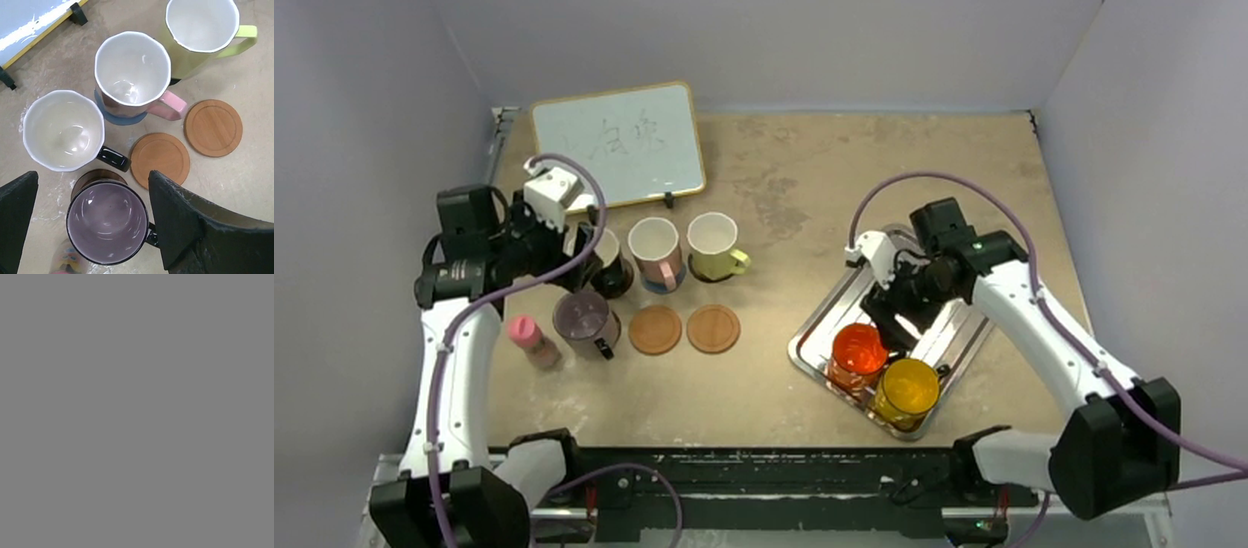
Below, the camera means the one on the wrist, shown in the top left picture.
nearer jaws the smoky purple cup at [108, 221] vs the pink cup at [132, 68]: The smoky purple cup
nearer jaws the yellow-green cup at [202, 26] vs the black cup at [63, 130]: The black cup
